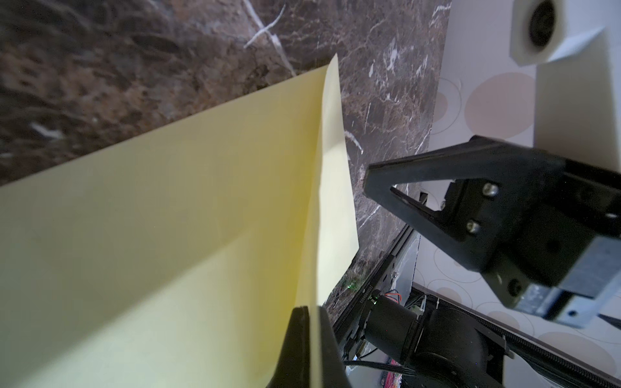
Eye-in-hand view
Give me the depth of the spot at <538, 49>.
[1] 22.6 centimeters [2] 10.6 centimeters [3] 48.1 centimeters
[2]
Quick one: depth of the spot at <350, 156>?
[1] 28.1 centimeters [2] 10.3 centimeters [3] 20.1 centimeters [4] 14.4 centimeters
[3]
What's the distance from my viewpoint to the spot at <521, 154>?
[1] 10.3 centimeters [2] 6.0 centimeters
[1]
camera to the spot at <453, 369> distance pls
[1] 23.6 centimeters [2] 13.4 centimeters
[1]
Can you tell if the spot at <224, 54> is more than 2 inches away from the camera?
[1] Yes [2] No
[1]
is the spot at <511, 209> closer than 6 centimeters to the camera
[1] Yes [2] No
[2]
